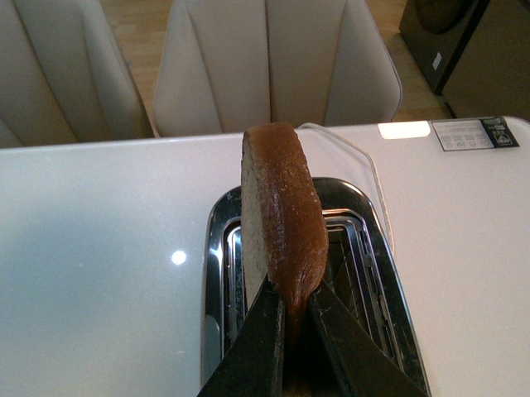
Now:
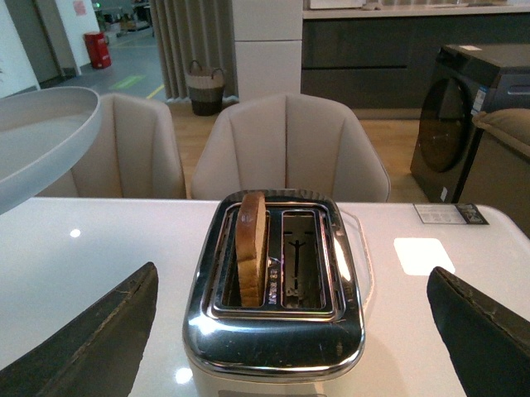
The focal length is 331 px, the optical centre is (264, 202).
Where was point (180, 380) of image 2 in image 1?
out of view
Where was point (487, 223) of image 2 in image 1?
[517, 145]
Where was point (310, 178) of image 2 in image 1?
[301, 85]
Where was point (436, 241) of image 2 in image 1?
[461, 178]
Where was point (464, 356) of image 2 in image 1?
on the gripper
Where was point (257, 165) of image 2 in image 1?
[234, 74]
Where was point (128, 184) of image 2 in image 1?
[71, 110]
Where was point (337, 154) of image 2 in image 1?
[336, 52]
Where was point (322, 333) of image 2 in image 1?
out of view
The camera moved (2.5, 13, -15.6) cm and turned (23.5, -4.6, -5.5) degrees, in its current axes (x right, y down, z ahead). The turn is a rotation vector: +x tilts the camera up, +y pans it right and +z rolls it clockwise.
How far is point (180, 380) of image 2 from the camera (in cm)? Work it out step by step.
Same point in image 1: out of view, so can't triangulate
Estimated depth ≈ 42.0 cm
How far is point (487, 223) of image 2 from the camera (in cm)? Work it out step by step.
Same point in image 1: (517, 145)
Lens distortion: small
Without the rotation = (517, 145) rotated by (-23.5, 4.6, 5.5) degrees = (569, 313)
Shift in y = 313 - 223 = 90 px
Pixels from centre = 313 - 202 = 111 px
Depth = (focal length · move down - pixels from centre · move ahead) / shift = (331 · 13 - 111 · (-15.6)) / 90 = (4303 - (-1731.6)) / 90 = 6034.6 / 90 = 67.1 cm
